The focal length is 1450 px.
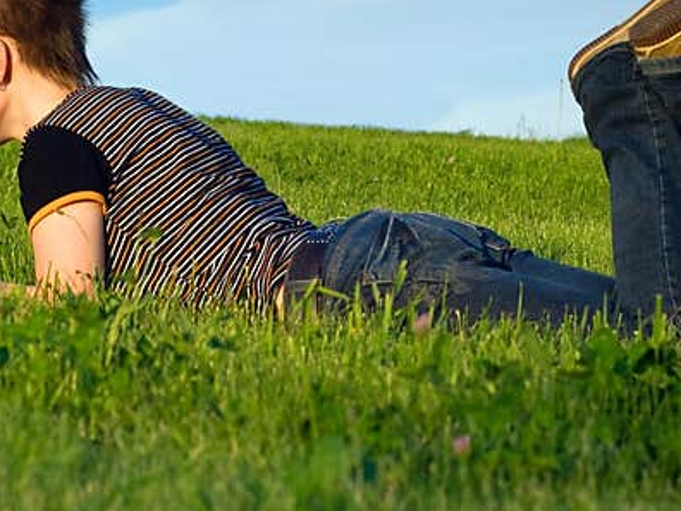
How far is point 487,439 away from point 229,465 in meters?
0.64

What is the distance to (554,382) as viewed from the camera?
399 centimetres

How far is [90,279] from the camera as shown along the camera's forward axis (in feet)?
17.3

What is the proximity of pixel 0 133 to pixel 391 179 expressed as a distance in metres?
11.5

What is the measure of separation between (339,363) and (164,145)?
62.6 inches

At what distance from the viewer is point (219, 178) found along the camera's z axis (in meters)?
5.66

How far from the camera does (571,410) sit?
381 centimetres

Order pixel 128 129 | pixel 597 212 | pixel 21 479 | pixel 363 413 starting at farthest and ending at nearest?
pixel 597 212 > pixel 128 129 > pixel 363 413 > pixel 21 479

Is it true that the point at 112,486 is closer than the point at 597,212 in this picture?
Yes

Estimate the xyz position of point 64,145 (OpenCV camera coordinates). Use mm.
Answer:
(-1011, -404, 5237)

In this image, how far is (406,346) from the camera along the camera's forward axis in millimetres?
4649

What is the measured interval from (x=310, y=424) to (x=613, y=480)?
74 centimetres

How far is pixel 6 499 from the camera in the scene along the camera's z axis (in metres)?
2.90

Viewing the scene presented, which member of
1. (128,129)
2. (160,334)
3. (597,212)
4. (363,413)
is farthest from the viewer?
(597,212)

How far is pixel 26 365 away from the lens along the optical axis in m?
3.95

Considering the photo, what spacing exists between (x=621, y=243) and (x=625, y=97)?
1.82ft

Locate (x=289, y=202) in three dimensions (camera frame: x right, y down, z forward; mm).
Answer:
(-486, -509, 13825)

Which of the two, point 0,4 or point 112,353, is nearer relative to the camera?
point 112,353

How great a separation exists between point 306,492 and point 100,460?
57 cm

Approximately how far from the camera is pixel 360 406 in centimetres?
381

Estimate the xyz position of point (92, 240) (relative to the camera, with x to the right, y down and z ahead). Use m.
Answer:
(-0.92, -0.06, 5.28)

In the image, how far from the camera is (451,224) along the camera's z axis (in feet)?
18.7

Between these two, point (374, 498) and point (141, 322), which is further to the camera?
point (141, 322)
